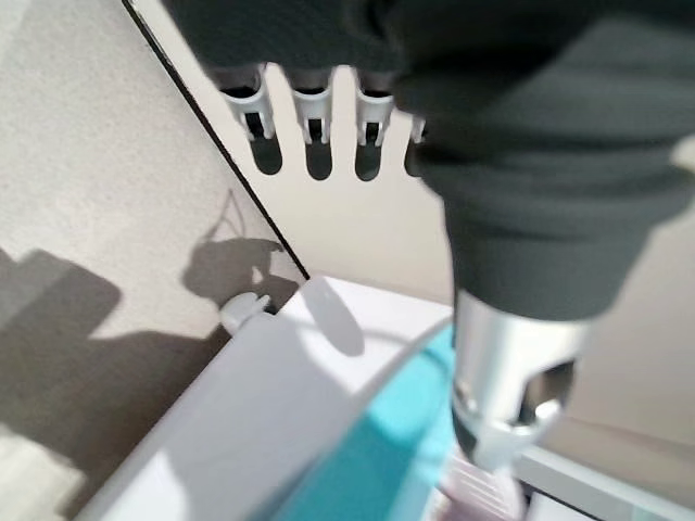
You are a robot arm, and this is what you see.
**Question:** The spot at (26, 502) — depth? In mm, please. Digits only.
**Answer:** 440

